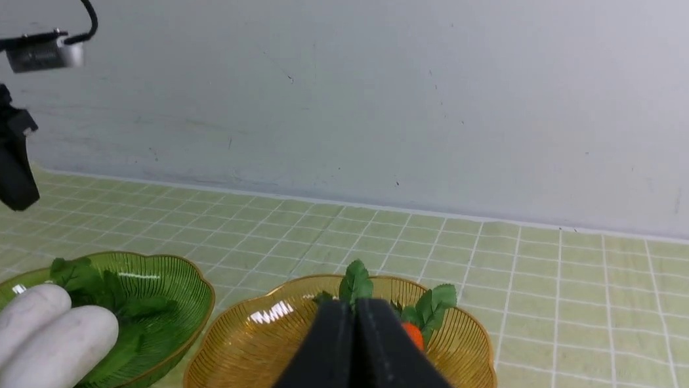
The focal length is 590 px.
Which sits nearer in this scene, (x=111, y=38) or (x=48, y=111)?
(x=111, y=38)

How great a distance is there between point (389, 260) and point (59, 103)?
644 millimetres

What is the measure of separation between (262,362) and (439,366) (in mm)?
158

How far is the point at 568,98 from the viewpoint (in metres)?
0.722

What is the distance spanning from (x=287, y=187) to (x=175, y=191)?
0.183m

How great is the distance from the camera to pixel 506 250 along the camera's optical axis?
0.733 meters

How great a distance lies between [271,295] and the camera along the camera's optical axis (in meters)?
0.583

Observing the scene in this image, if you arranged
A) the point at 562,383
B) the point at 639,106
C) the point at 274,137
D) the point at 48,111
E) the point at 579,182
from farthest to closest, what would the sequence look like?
the point at 48,111 > the point at 274,137 > the point at 579,182 > the point at 639,106 > the point at 562,383

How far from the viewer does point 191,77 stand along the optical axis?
890mm

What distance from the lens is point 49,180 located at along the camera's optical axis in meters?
1.003

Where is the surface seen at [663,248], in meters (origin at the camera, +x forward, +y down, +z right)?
(0.723, 0.065, 0.381)

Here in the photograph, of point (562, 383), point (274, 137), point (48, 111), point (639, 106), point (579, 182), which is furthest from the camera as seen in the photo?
point (48, 111)

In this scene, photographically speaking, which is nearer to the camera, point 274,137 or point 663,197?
point 663,197

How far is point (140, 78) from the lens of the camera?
36.26 inches

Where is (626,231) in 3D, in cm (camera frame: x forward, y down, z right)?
(76.4, 4.7, 35.7)

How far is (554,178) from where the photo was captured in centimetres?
76.9

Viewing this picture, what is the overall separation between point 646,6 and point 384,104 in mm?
323

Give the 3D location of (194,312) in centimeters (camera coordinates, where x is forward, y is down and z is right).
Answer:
(57.6, 11.5, -14.5)

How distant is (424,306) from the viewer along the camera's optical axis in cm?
55.8

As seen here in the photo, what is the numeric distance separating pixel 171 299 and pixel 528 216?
471 millimetres

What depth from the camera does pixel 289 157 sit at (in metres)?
0.890

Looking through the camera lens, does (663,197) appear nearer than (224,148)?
Yes

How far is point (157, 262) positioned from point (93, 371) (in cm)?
13.9
